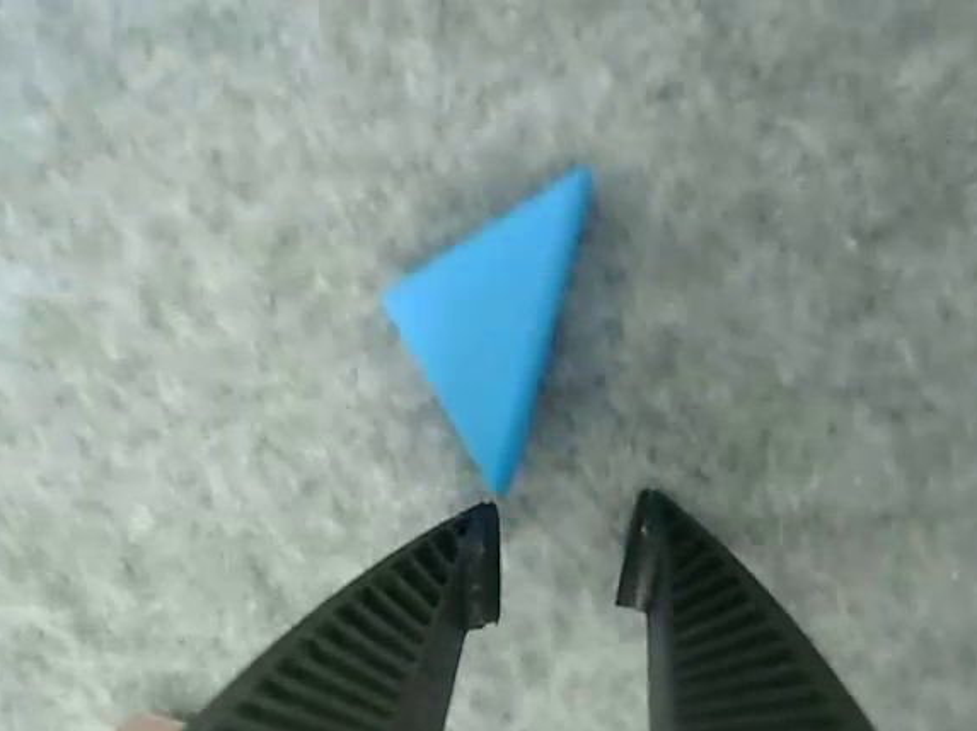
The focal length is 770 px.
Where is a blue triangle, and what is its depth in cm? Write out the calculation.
Location: (493, 341)
Opposite edges: (387, 289), (555, 335)
Size in pixels = sqrt((555 - 387)^2 + (335 - 289)^2) = 174 px
Physical size: about 2.5 cm
Distance = focal length * physical size / size in pixels = 770 * 2.5 / 174 = 11.1 cm
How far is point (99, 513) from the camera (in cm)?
13.8
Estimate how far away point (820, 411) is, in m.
0.111
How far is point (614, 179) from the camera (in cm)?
10.9
